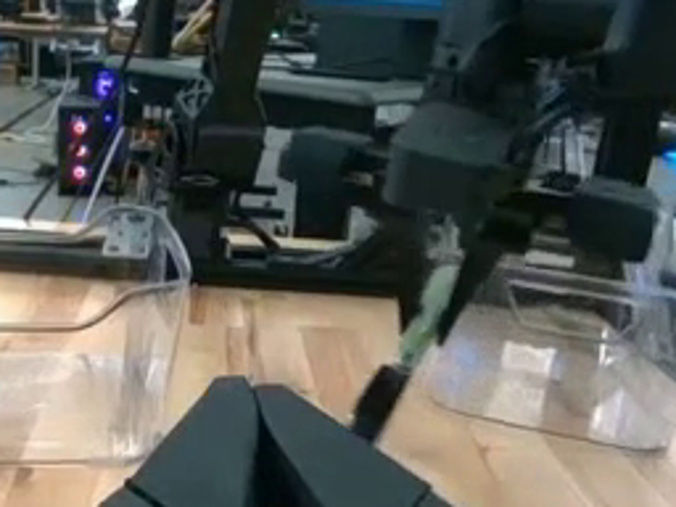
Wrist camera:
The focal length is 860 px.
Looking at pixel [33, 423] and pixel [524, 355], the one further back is pixel [524, 355].
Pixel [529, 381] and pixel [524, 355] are 2cm apart.
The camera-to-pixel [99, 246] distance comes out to 60cm.
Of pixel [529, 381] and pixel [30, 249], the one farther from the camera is pixel [30, 249].
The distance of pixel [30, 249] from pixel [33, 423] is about 22cm.
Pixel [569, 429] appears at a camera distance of 48cm.
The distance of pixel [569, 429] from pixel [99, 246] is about 33cm.
